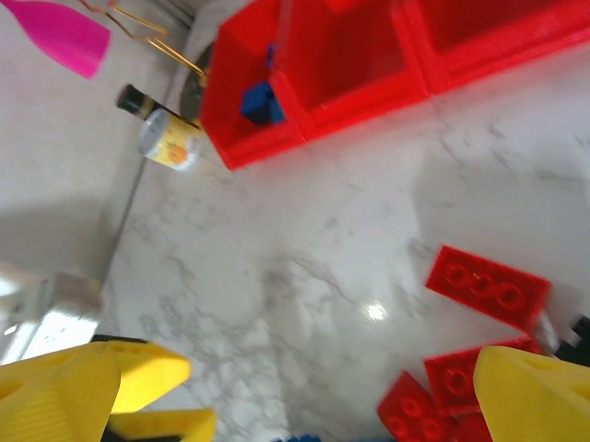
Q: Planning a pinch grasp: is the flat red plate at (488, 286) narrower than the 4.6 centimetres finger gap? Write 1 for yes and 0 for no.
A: 1
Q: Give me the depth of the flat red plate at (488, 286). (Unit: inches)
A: About 8.7 inches.
